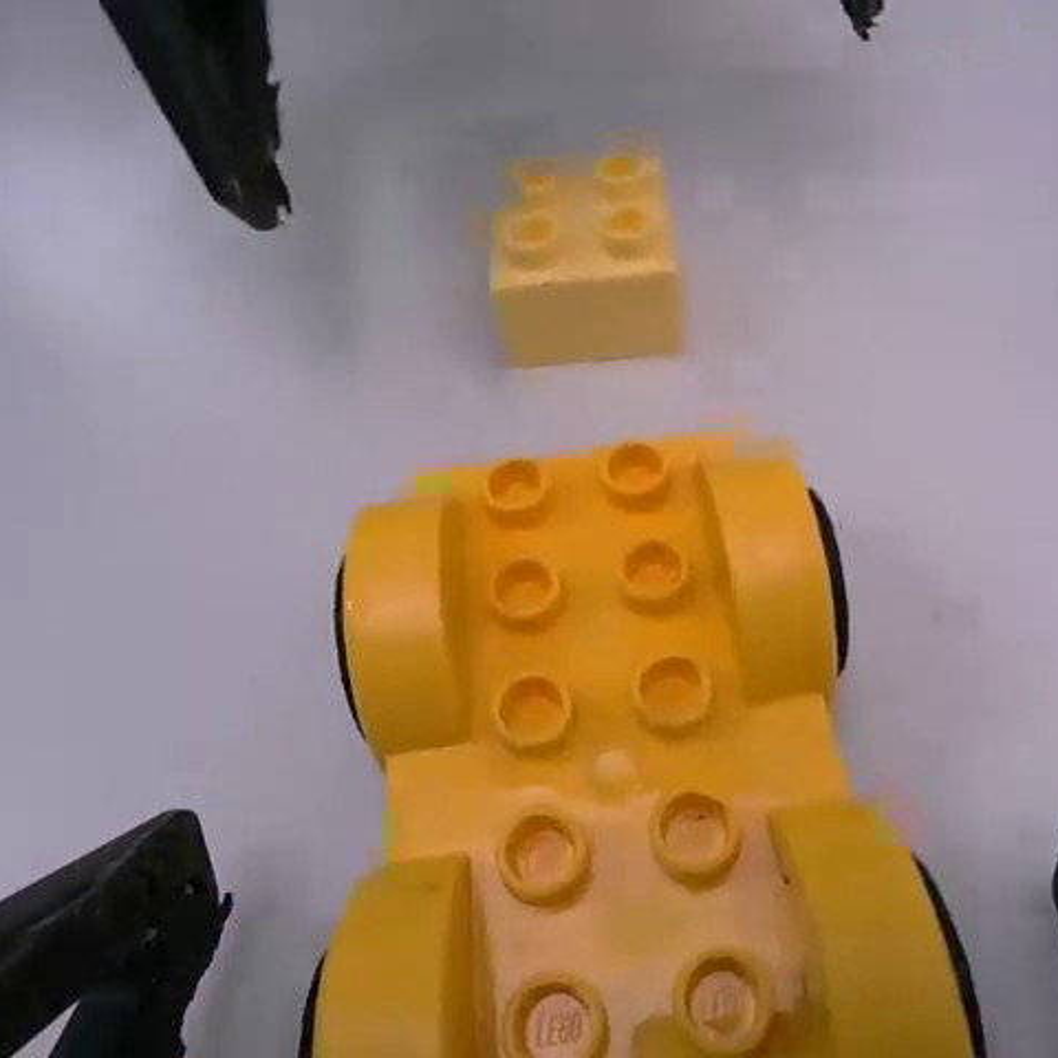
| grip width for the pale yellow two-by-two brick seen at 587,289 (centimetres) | 3.2 |
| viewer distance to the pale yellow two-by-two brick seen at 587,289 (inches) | 5.8 |
